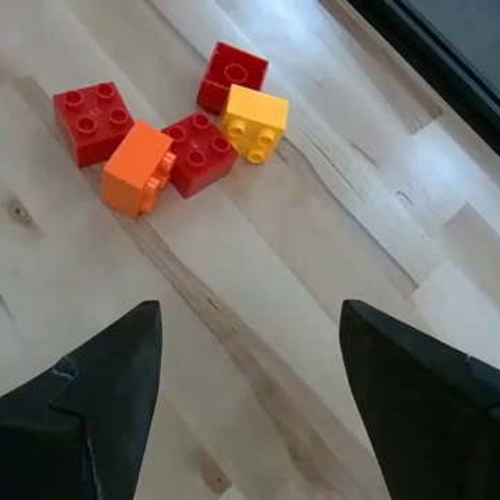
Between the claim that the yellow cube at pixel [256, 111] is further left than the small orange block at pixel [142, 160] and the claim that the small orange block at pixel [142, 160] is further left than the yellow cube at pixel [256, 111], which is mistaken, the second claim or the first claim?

the first claim

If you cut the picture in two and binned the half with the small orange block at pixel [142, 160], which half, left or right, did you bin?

left

